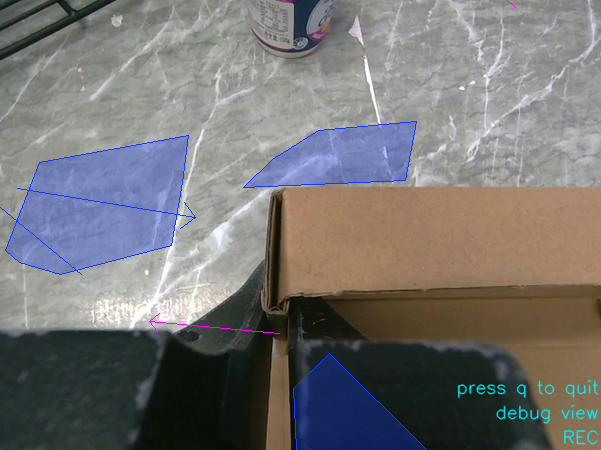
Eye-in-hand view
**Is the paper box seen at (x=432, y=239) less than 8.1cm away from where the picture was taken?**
No.

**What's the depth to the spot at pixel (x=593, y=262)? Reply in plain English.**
About 11.3cm.

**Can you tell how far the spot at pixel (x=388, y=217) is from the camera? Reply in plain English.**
Looks like 12.0cm.

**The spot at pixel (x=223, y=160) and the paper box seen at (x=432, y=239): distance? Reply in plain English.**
The distance is about 15.9cm.

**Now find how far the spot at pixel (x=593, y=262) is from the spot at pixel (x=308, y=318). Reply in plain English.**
Best guess: 9.3cm.

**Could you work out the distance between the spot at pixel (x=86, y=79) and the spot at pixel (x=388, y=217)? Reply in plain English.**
roughly 23.7cm

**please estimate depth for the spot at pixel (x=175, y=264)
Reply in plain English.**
21.5cm from the camera.

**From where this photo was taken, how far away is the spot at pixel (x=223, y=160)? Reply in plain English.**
Around 23.8cm.

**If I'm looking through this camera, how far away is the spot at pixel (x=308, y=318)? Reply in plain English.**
Somewhere near 8.9cm.

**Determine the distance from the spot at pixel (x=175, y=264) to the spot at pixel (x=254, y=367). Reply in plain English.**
approx 16.0cm

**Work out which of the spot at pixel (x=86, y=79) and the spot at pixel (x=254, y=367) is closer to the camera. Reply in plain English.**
The spot at pixel (x=254, y=367), by the look of it.

